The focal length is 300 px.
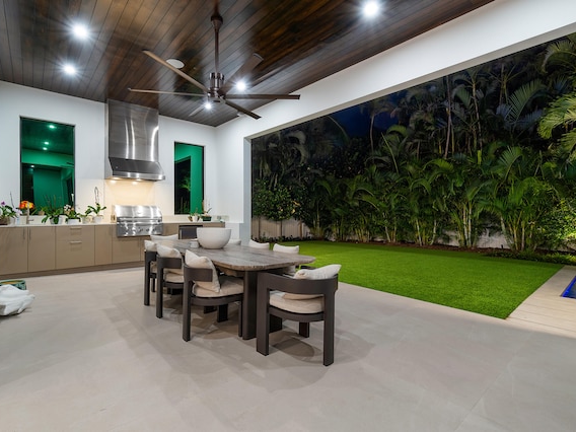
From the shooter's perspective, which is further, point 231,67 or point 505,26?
point 231,67

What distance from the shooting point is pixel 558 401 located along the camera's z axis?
5.88 feet

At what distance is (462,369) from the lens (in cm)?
213

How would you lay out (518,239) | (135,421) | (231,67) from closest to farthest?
(135,421), (231,67), (518,239)

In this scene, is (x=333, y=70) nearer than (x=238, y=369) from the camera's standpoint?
No

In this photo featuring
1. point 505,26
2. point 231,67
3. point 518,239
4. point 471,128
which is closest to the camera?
point 505,26

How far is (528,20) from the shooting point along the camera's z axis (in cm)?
296

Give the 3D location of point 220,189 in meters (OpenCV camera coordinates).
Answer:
(-1.72, -0.69, 7.67)

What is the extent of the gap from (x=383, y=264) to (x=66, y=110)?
6906 mm

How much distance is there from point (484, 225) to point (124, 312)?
8.33m

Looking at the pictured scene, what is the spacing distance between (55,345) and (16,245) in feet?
10.8

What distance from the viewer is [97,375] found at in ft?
6.58

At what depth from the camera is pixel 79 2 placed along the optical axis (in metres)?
3.15

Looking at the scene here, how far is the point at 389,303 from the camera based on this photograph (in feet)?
12.1

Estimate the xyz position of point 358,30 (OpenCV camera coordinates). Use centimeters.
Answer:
(85, -224, 366)

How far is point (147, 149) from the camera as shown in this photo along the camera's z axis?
21.3ft

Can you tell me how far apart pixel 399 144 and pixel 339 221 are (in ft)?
10.5

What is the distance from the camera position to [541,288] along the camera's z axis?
13.9ft

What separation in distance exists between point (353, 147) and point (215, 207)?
19.0ft

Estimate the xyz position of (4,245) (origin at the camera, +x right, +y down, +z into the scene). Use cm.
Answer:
(-438, 46, 461)

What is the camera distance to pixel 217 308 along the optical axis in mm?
3094

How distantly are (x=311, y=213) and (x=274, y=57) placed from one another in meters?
7.27

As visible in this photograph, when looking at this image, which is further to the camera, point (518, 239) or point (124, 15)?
point (518, 239)
